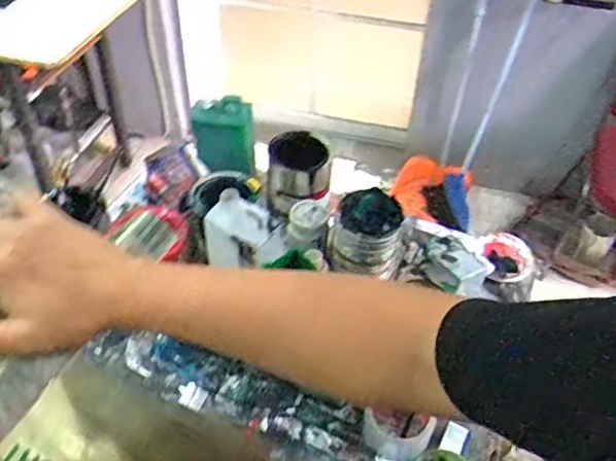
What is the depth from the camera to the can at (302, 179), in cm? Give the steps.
Edges: (286, 131), (286, 218)
True span parallel to the image plane ≈ 14.2 cm
Span in pixels = 218 - 131 = 87 px
Focal length ≈ 610 px
Depth = focal length × true span / span in pixels = 610 × 14.2 / 87 = 99.6 cm
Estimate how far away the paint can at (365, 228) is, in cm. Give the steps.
Edges: (373, 187), (373, 277)
True span parallel to the image plane ≈ 13.8 cm
Span in pixels = 277 - 187 = 90 px
Depth = focal length × true span / span in pixels = 610 × 13.8 / 90 = 93.5 cm
